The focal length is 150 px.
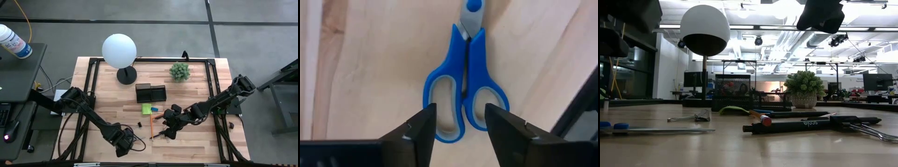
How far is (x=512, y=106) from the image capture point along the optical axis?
0.471ft

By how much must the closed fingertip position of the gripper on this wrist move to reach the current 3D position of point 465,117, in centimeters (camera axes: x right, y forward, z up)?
(0.5, 3.3, -1.2)

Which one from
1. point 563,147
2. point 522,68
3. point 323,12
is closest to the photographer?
point 563,147

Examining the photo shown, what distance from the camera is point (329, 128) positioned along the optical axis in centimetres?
13.3

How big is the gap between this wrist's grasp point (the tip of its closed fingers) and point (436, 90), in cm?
3.3

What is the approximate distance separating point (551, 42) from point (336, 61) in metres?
0.172

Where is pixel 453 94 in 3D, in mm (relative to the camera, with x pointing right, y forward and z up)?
(3, 124, -8)

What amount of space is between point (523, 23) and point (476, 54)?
0.151 feet

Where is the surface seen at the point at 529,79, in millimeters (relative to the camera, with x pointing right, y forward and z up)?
(72, 135, 5)

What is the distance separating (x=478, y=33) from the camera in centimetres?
10.8

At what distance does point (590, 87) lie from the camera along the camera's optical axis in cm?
14.5

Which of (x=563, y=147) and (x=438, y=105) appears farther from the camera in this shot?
(x=438, y=105)

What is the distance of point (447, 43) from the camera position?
117 mm

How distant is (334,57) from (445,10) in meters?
0.091

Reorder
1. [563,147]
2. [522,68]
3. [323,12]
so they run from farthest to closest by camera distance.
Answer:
[522,68] > [323,12] > [563,147]

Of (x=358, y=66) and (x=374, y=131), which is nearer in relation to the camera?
(x=358, y=66)

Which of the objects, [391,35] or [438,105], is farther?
[438,105]

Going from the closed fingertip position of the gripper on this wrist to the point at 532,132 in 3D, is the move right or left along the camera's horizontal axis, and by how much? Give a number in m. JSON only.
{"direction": "right", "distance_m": 0.025}

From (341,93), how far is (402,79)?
5.1 centimetres

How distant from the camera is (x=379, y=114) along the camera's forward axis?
0.436 feet

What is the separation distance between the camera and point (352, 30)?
10.7cm

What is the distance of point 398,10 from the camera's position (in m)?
0.105

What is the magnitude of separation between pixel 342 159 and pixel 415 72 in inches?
3.61

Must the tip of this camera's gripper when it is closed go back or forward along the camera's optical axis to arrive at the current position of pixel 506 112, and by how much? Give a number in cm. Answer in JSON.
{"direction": "back", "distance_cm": 2.2}

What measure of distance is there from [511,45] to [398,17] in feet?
0.291

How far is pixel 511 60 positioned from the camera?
0.127 metres

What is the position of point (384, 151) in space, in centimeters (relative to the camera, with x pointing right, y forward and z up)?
(-1.5, 3.5, -1.6)
